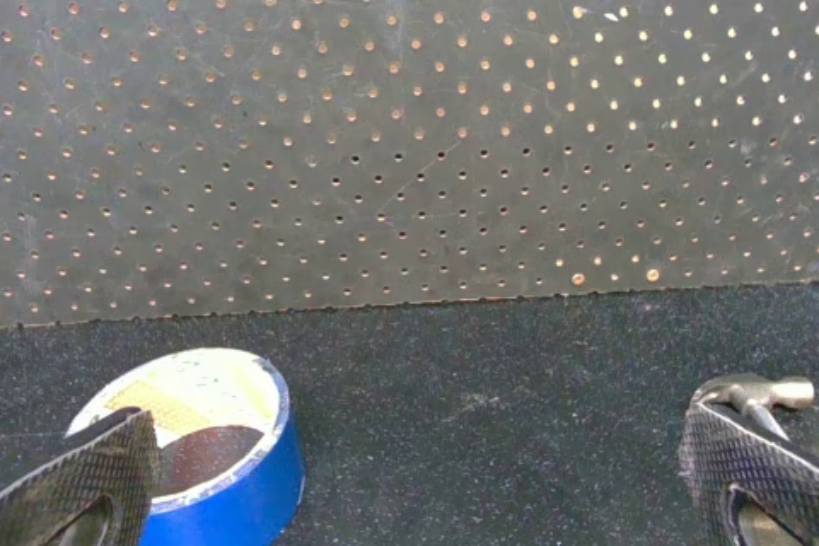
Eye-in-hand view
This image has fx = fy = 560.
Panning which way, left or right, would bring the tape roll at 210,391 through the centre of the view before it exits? left
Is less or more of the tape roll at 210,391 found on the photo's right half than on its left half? less
